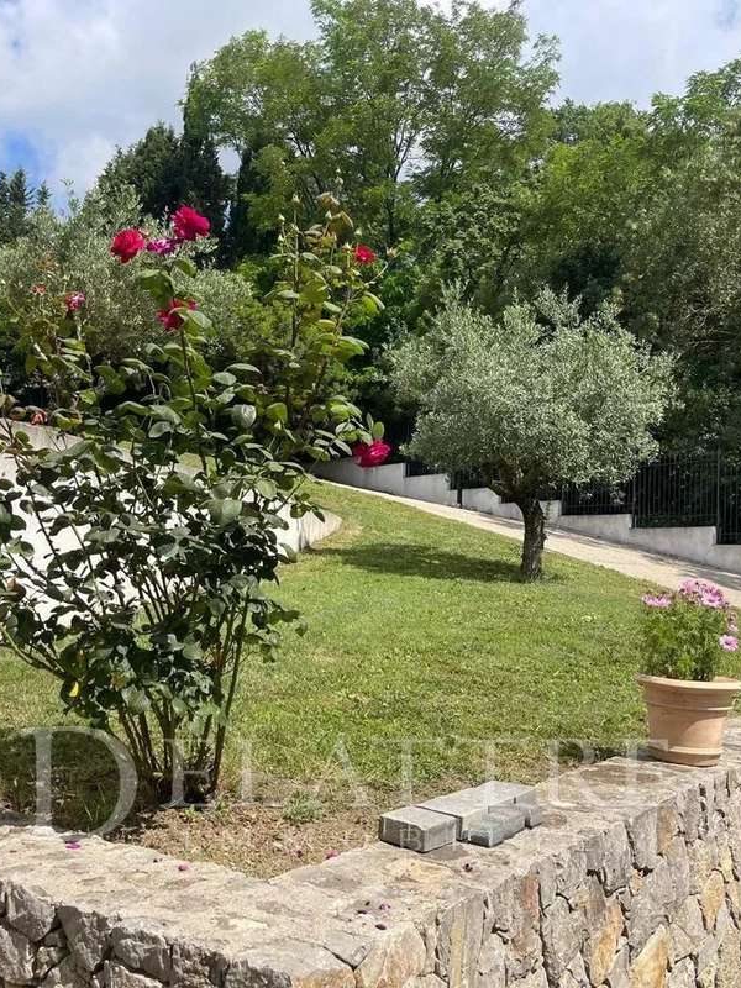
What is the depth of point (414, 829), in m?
2.674
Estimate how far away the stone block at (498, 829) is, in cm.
274.0
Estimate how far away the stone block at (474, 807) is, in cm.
293.2
